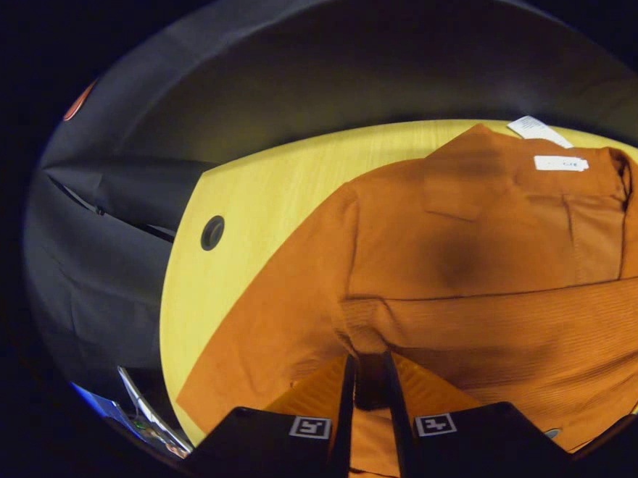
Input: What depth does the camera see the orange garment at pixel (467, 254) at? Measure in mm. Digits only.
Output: 135
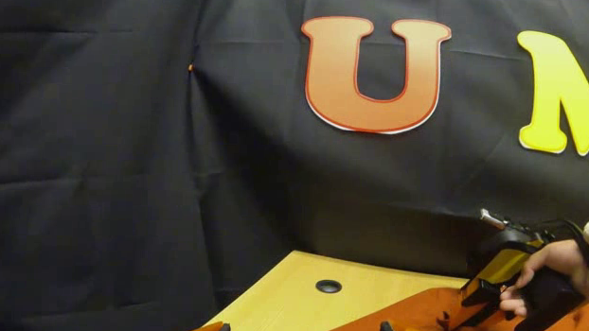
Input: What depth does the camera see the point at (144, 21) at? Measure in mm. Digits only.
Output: 553
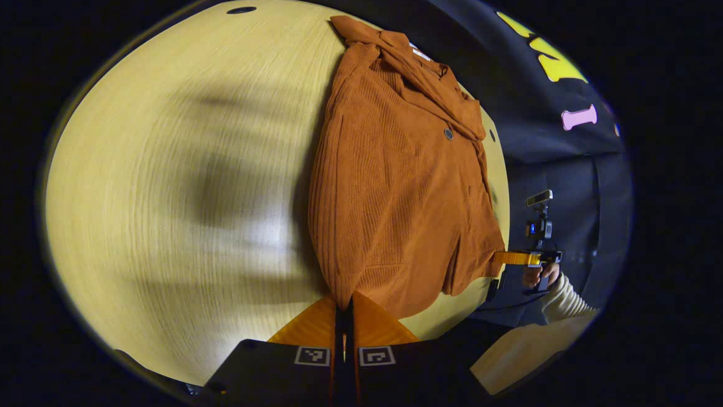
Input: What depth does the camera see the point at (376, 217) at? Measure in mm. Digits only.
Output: 160
